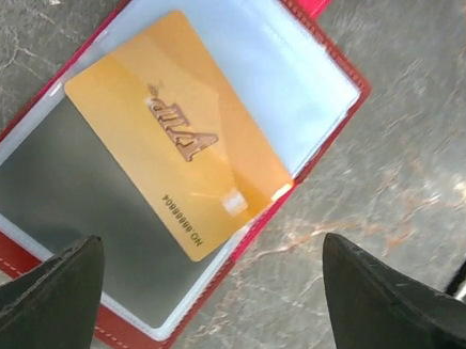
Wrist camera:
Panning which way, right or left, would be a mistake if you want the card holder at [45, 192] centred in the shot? right
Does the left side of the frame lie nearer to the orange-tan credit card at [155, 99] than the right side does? yes
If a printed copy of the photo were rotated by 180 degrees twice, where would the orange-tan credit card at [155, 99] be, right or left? left
